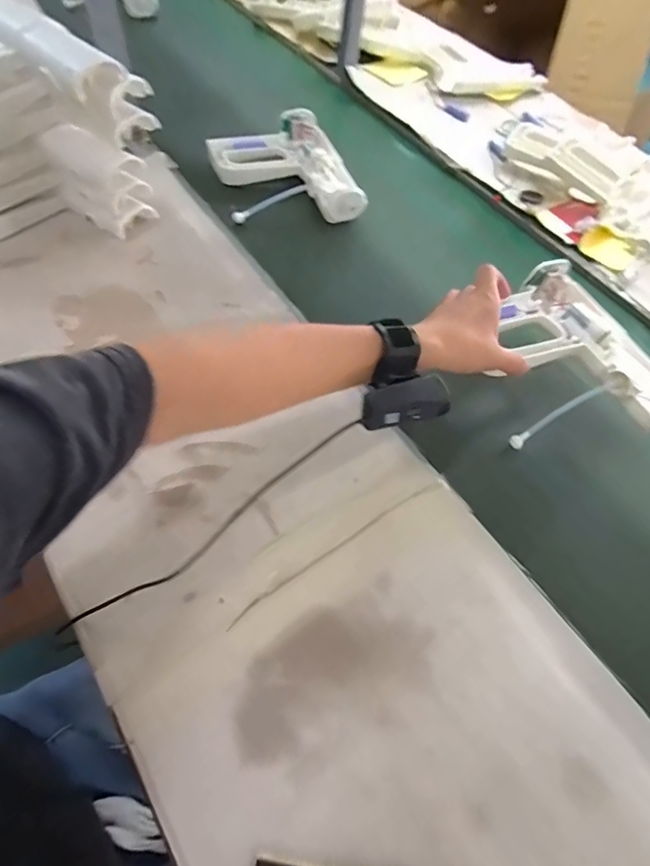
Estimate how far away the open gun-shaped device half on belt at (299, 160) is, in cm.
70.5
